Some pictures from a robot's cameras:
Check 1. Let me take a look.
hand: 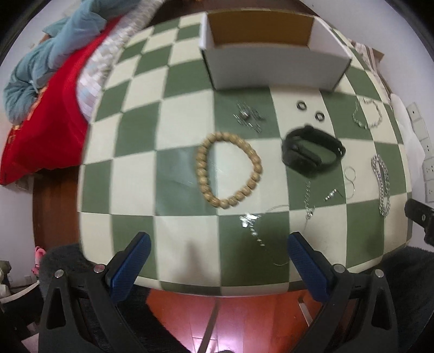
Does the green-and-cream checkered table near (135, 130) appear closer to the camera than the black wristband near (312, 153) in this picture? No.
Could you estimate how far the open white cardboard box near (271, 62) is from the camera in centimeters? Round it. 15
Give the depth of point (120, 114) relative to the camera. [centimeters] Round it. 22
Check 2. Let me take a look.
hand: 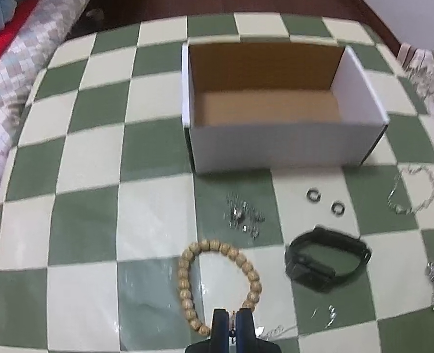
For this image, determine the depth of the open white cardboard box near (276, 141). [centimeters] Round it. 26
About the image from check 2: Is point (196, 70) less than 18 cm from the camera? No.
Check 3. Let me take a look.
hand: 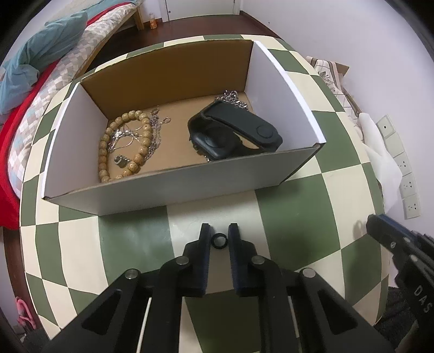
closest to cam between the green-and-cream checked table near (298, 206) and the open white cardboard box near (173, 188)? open white cardboard box
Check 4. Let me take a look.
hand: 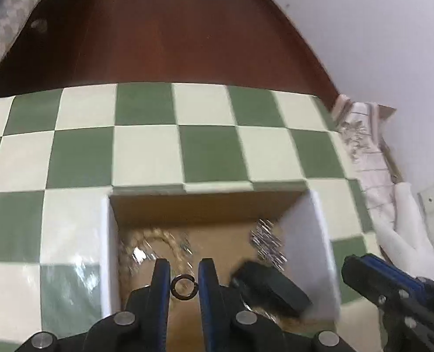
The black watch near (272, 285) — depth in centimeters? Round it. 21
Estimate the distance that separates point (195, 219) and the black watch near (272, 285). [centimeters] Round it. 10
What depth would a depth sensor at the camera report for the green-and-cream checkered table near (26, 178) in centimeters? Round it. 25
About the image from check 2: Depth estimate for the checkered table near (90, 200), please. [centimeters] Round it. 29
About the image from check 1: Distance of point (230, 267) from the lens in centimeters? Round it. 17
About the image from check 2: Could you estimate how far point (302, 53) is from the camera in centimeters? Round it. 32
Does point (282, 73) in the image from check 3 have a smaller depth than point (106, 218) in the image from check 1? Yes.
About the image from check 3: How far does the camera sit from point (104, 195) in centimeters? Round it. 8
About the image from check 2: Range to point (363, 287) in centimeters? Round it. 24
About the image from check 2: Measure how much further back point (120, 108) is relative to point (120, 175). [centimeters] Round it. 5
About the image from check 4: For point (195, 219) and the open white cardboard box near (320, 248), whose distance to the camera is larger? point (195, 219)
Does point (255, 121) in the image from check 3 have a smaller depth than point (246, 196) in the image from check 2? Yes.
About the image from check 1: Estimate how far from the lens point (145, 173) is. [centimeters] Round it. 20
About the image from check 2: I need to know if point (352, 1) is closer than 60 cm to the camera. No.
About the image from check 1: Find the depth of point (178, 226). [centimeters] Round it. 18
